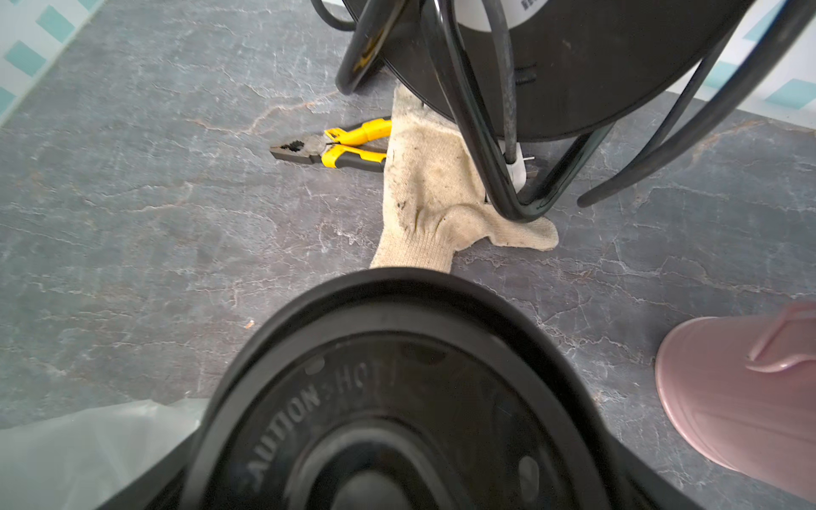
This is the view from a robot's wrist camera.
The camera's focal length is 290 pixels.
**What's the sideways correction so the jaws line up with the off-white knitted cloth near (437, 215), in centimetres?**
Probably 2.9 centimetres to the right.

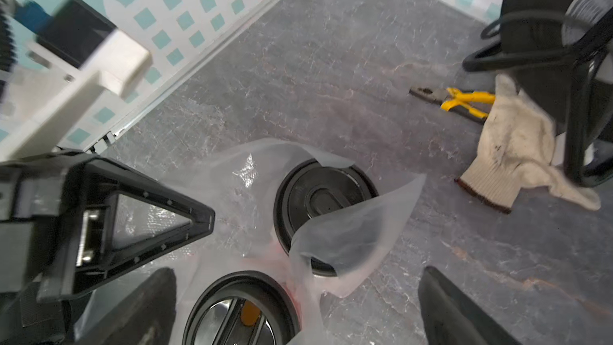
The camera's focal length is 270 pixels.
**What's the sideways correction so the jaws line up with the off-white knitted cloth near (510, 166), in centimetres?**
Probably 28.9 centimetres to the right.

